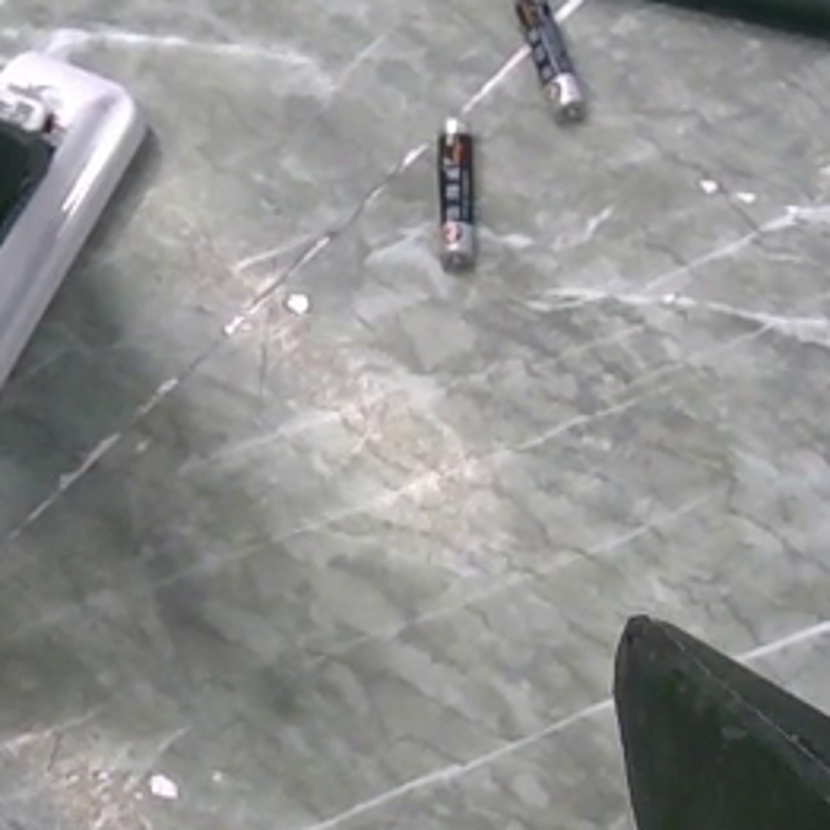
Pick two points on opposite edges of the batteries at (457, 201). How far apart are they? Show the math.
Physical span ~ 4.4 cm
Endpoints: (457, 121), (457, 270)
Apparent span = 270 - 121 = 149 px
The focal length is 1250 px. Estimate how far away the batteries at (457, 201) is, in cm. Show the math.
Distance = focal length * physical span / apparent span = 1250 * 4.4 / 149 = 36.9 cm
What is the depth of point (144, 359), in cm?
36.9
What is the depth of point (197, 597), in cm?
35.1
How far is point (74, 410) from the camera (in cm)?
37.0
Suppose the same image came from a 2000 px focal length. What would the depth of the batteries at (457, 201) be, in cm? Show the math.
Distance = focal length * physical span / apparent span = 2000 * 4.4 / 149 = 59.1 cm
